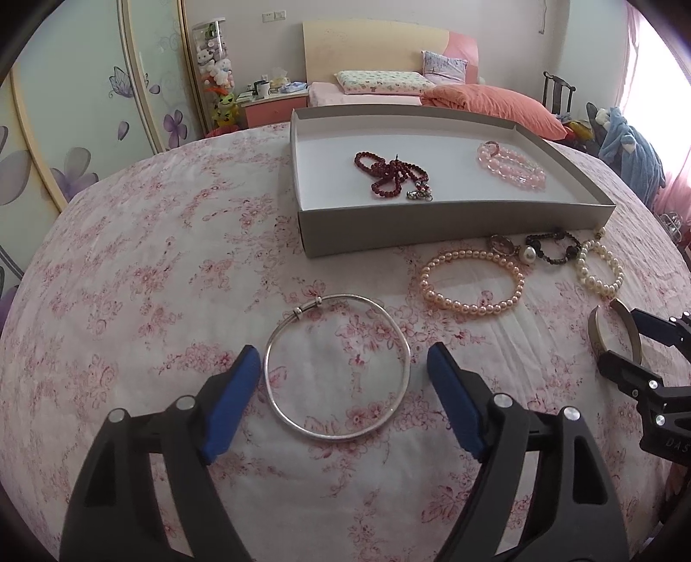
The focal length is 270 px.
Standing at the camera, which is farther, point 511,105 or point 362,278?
point 511,105

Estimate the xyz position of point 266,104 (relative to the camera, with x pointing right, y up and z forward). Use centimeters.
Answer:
(-53.8, 121.3, 146.3)

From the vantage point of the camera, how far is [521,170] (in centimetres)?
23.8

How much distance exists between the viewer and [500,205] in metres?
0.143

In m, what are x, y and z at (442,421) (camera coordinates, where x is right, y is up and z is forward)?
(0.043, -0.062, 0.101)

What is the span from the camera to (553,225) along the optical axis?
168 mm

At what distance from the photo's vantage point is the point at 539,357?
0.376ft

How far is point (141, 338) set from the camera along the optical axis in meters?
0.123

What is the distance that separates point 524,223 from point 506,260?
3.9 cm

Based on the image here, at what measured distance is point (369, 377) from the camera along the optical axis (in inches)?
4.52

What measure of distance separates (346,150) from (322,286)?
168 millimetres

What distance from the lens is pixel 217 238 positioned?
17.2 cm

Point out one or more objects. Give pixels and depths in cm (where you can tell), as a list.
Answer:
- grey tray [454,225]: 15.4 cm
- pink pearl bracelet [470,281]
- thin silver bangle [338,374]
- dark red bead string [391,174]
- pink bead bracelet [511,166]

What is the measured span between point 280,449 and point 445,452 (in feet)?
0.232

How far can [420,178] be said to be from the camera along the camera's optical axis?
0.655 feet

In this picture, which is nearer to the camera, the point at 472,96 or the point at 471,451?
the point at 471,451

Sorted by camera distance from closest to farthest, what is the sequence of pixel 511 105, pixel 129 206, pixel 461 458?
pixel 461 458
pixel 129 206
pixel 511 105

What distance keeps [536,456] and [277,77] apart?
2261 millimetres
